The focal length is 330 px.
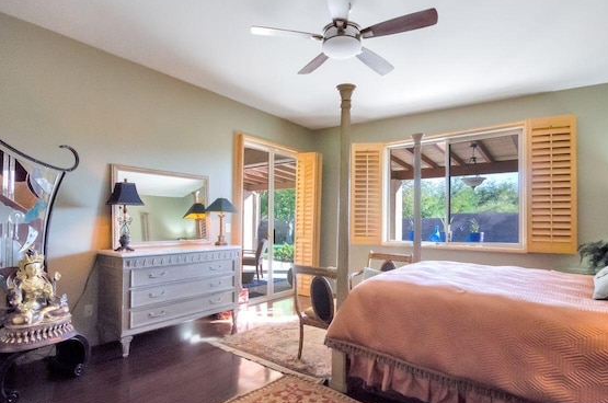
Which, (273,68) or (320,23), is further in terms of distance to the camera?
(273,68)

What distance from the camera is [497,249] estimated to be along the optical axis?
13.6ft

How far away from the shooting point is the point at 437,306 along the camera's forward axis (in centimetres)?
197

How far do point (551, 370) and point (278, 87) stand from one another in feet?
12.0

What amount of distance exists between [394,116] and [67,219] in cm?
439

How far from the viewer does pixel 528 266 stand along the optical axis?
3958 millimetres

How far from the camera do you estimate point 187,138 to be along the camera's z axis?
4.03m

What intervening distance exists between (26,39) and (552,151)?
17.8 ft

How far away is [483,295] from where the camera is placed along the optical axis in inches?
75.9

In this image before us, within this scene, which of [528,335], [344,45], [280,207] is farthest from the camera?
[280,207]

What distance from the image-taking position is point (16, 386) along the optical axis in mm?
2494

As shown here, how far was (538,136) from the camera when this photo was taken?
12.8 ft

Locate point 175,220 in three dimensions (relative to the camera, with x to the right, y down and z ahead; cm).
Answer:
(-150, 22, 391)

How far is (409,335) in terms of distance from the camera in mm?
2030

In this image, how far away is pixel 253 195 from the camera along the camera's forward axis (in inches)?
195

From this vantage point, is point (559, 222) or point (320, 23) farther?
point (559, 222)

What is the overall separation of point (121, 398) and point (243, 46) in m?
2.98

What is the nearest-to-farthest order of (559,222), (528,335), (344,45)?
(528,335)
(344,45)
(559,222)

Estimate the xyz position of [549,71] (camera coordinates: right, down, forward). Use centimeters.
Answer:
(258, -137, 337)

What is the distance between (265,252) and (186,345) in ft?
6.53

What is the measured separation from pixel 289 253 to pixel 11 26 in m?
4.23

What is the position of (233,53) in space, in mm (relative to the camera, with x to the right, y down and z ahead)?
(-673, -1433, 3200)

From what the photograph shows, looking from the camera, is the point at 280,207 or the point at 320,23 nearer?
the point at 320,23
